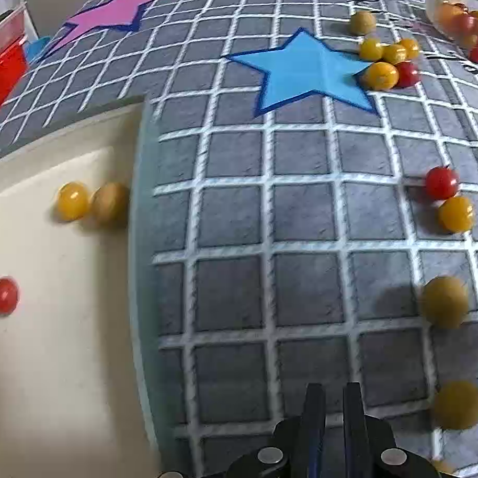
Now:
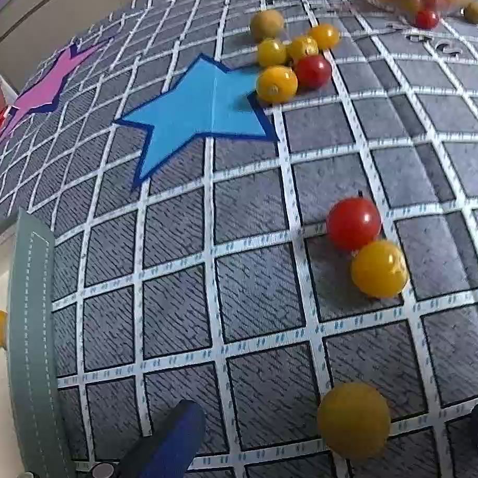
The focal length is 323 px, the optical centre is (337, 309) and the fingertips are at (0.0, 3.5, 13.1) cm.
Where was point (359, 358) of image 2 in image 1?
[440, 267]
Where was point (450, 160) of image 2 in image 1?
out of view
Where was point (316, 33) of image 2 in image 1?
[405, 44]
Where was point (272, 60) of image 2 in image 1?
[372, 55]
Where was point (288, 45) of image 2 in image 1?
[385, 47]
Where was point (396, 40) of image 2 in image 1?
[456, 66]
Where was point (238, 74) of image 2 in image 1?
[341, 56]
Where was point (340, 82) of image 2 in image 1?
[420, 87]
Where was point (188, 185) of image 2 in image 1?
[312, 126]
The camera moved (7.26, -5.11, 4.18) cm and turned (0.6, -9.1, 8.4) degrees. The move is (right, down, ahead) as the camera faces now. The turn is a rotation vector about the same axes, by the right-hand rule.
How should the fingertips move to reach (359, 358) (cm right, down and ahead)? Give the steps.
In image 1: (440, 267)
Lens distortion: small
Corrected for the turn = (440, 267) rotated by (-0.6, 9.1, -8.4) degrees = (492, 248)
Disparity in x = 492 - 359 = 133 px
Pixels from centre = 492 - 337 = 155 px
Depth = (focal length × move right - pixels from centre × move ahead) / disparity = (323 × 7.26 - 155 × 4.18) / 133 = (2344.98 - 647.9) / 133 = 1697.08 / 133 = 12.8 cm
Right of the camera = (x - centre x) × depth / focal length = (359 - 337) × 12.8 / 323 = 0.9 cm
Down from the camera = (y - centre y) × depth / focal length = (358 - 309) × 12.8 / 323 = 1.9 cm
Offset = (right, down, depth) - fingertips = (0.9, 1.9, 12.8) - (0.0, 3.5, 13.1) = (0.9, -1.6, -0.3) cm
Would the fingertips close on that exact spot? maybe
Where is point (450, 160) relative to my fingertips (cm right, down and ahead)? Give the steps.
In image 1: out of view, so can't triangulate
Depth ≈ 14.5 cm
Right of the camera ≈ 5.7 cm
Down from the camera ≈ -7.6 cm
Offset = (right, down, depth) - fingertips = (5.7, -7.6, 14.5) - (0.0, 3.5, 13.1) = (5.7, -11.1, 1.4) cm
Would the fingertips close on that exact spot? no
